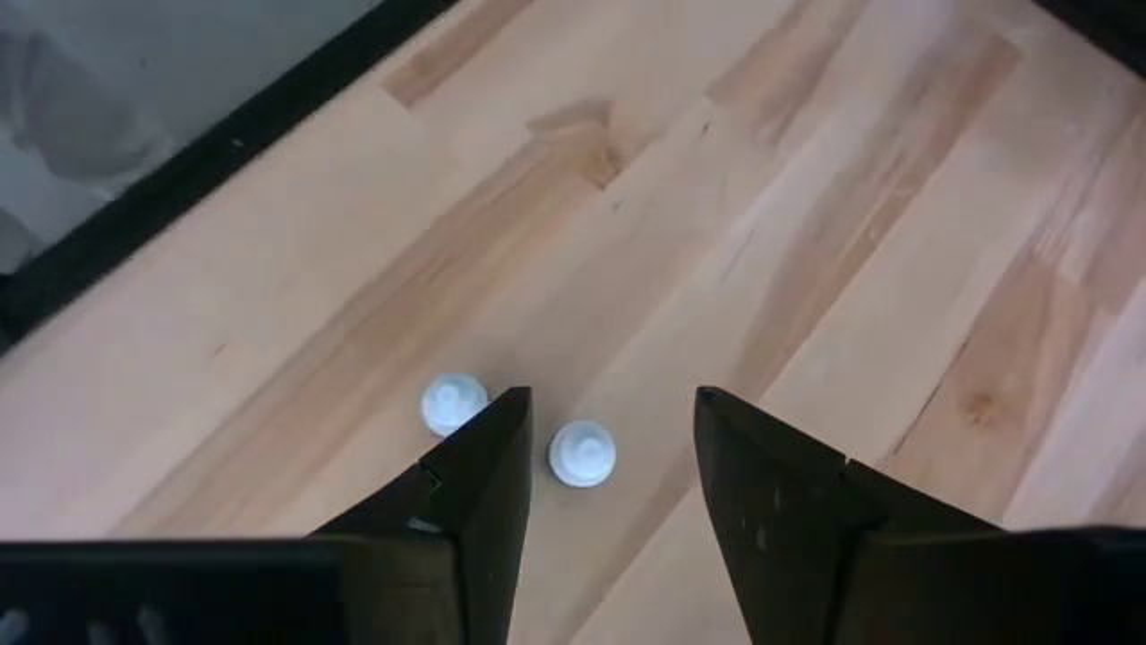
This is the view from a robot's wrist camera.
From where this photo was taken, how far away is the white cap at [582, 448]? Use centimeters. It's roughly 14.4 cm from the lens.
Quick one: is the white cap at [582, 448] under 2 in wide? Yes
